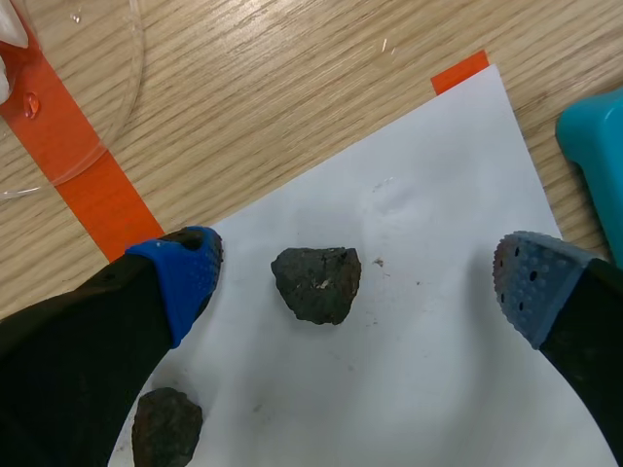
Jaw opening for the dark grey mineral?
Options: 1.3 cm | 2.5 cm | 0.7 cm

2.5 cm

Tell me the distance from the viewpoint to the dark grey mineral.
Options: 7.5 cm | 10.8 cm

10.8 cm

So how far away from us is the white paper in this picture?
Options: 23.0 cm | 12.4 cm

12.4 cm

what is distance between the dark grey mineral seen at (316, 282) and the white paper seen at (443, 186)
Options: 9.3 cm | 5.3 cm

5.3 cm

